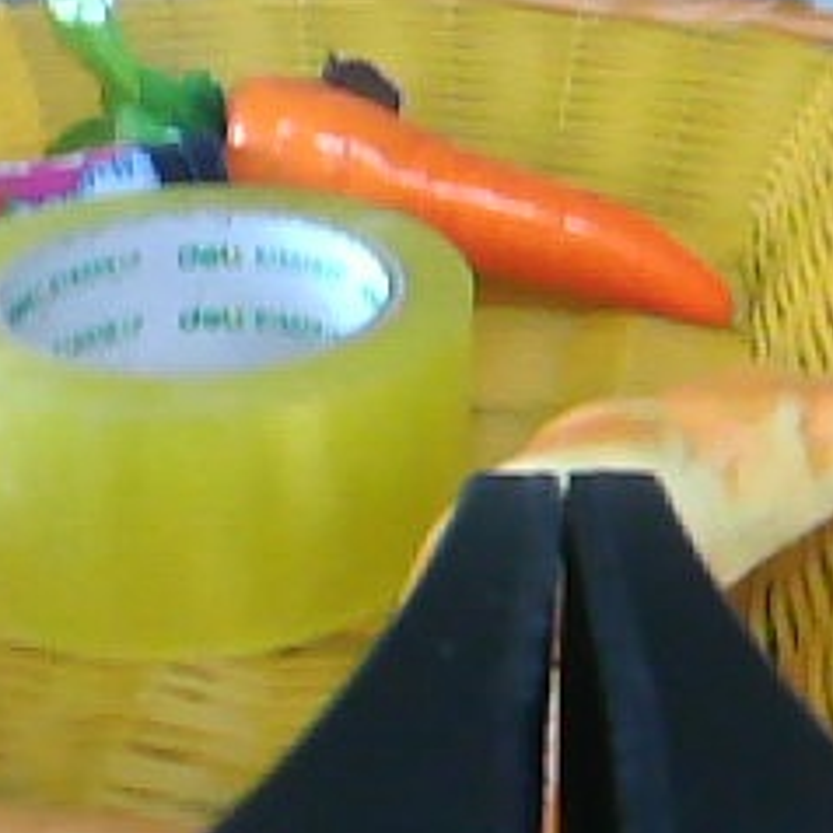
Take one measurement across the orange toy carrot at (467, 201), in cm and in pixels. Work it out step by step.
True span ≈ 13.7 cm
Edges: (230, 113), (729, 298)
Apparent span = √((729 − 230)² + (298 − 113)²) = 532 px
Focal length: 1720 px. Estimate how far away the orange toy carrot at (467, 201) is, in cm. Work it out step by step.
Depth = focal length × true span / apparent span = 1720 × 13.7 / 532 = 44.3 cm
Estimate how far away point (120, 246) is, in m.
0.376
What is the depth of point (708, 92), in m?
0.519
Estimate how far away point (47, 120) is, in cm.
52.2
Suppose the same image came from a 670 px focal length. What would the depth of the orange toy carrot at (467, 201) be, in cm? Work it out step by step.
Depth = focal length × true span / apparent span = 670 × 13.7 / 532 = 17.3 cm
